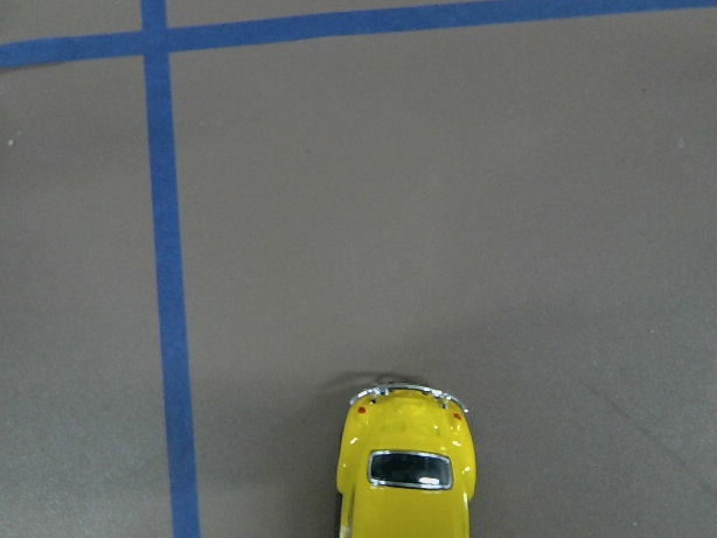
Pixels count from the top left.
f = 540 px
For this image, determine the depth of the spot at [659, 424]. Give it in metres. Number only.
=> 0.20
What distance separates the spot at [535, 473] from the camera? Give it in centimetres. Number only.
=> 20
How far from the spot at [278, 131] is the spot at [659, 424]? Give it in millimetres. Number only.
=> 186
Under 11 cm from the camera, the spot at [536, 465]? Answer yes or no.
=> No
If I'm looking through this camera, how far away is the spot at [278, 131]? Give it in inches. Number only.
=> 8
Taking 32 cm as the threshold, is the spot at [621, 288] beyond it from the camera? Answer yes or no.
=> No
